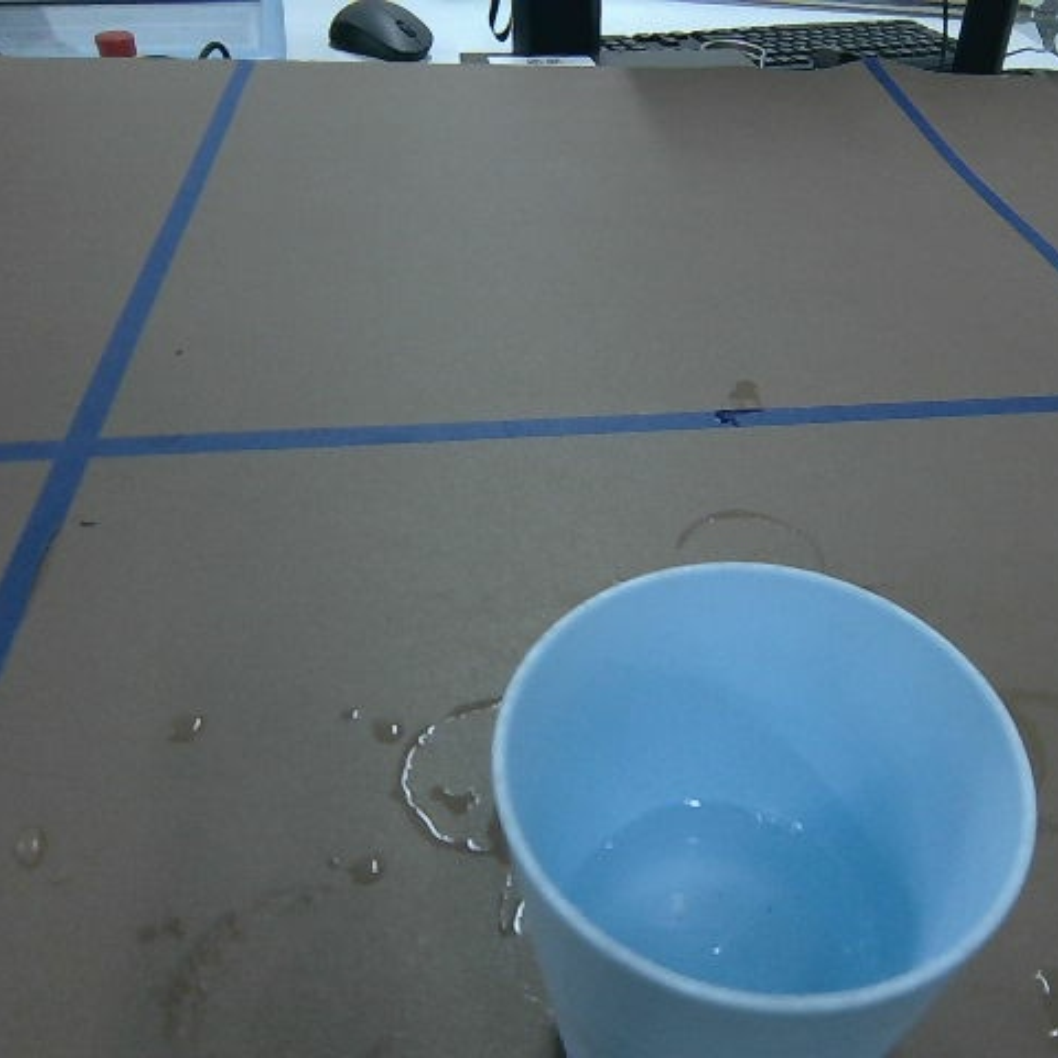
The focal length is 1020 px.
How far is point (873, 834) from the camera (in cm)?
18.2
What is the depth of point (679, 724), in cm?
18.8
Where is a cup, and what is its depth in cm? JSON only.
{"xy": [765, 787], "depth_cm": 19.8}
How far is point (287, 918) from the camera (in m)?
0.21
